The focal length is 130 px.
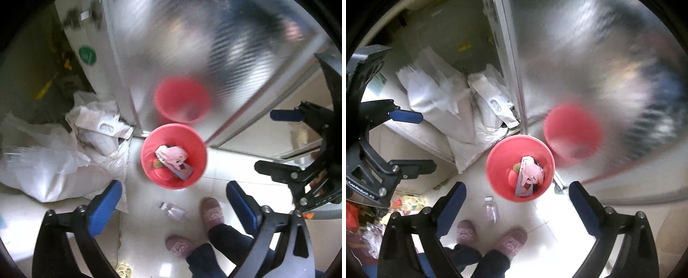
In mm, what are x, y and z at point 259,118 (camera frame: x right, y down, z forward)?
(248, -74, 315)

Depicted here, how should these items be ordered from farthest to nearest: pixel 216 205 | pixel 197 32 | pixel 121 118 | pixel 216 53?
pixel 216 205
pixel 121 118
pixel 216 53
pixel 197 32

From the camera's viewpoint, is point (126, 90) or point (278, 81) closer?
point (278, 81)

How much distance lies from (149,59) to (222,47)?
13.4 cm

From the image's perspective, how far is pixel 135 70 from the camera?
0.24m

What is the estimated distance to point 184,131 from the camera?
0.46 m

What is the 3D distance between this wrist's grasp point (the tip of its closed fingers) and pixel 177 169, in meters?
0.38

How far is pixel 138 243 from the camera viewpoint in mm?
481

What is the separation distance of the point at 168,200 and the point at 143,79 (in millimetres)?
510

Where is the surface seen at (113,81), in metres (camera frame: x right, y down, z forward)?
(-0.142, -0.150, 0.270)

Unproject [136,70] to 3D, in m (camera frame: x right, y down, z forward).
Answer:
(-0.076, -0.154, 0.238)

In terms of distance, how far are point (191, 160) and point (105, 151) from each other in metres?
0.32

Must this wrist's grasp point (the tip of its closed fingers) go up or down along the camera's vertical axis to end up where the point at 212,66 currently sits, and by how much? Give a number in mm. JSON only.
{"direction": "up", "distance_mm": 177}

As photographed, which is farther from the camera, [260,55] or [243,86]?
[243,86]

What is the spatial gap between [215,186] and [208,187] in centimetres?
4.4

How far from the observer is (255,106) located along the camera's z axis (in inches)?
10.86

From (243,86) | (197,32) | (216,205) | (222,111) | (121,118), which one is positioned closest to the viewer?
(197,32)

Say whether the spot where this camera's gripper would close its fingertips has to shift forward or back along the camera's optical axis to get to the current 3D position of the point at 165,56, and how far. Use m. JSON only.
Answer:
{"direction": "forward", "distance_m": 0.071}

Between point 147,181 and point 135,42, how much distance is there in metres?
0.54

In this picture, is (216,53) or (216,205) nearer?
(216,53)

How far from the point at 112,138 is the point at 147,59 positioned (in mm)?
295

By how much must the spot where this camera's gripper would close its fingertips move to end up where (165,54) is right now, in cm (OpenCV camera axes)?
(-1.2, -19.3, 6.5)

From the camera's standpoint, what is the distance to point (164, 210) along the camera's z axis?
551 mm

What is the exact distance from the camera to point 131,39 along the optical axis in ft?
0.54

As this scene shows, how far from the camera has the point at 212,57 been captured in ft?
0.61

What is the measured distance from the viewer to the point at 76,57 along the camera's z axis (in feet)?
0.61

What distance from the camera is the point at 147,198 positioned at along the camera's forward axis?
0.56 meters
